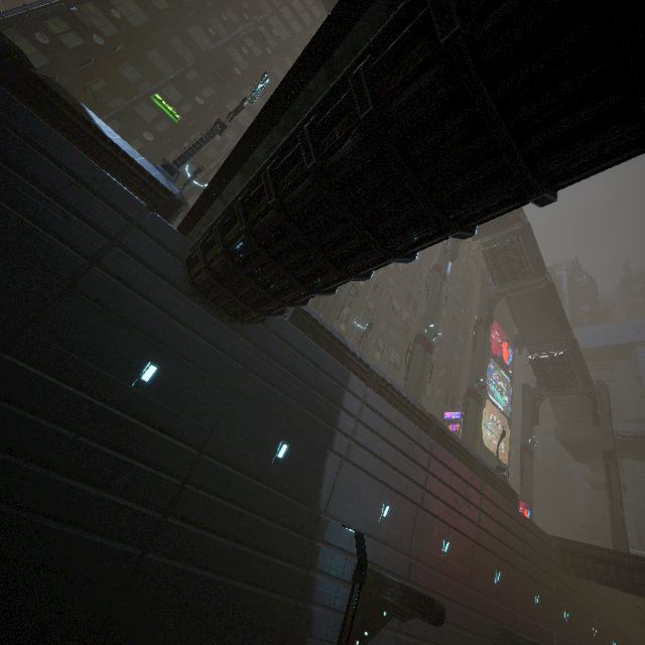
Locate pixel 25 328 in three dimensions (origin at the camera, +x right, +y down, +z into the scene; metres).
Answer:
(-8.02, 0.15, 8.71)

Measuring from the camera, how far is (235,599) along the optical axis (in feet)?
33.5

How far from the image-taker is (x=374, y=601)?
12242 millimetres

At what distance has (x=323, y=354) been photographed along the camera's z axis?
14.7 meters

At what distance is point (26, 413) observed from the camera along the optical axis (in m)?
8.10

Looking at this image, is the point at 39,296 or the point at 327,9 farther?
the point at 327,9

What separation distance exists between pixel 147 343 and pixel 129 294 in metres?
1.61

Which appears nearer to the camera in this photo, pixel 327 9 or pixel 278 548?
pixel 278 548

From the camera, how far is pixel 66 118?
10648 mm

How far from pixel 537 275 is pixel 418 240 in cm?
3542

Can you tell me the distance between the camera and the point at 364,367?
56.1ft

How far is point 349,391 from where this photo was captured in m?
15.4

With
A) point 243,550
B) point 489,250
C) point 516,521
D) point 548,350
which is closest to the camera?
point 243,550

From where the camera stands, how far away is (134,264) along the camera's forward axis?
1040cm

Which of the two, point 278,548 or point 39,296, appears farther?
point 278,548

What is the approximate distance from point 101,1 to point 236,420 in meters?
29.6

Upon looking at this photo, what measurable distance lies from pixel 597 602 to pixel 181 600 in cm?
3929

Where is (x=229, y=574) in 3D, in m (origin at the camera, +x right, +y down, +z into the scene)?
(-2.98, 8.06, 10.30)

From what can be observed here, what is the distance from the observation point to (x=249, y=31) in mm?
29688

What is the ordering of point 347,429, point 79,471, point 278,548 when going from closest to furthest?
point 79,471, point 278,548, point 347,429

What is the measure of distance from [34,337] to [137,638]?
28.1 ft

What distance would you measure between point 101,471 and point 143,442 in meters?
1.16

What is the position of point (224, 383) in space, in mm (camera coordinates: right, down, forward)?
(-3559, 2208, 11680)
